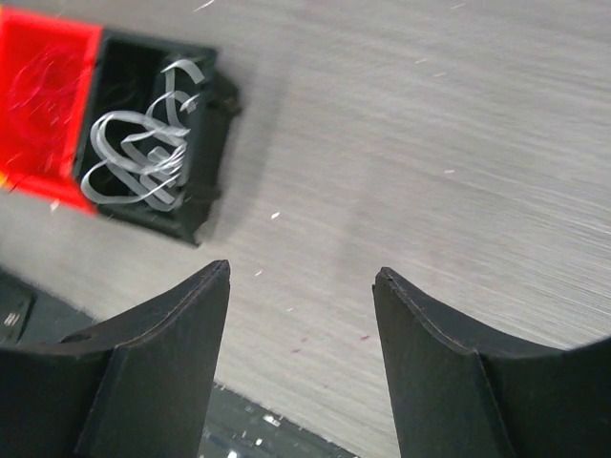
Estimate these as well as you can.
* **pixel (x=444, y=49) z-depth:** 34.3 cm.
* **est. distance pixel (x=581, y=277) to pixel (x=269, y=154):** 30.7 cm.
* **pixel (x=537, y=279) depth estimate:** 32.8 cm.
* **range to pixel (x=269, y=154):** 38.3 cm.
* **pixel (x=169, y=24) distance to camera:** 40.7 cm.
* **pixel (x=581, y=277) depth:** 32.0 cm.
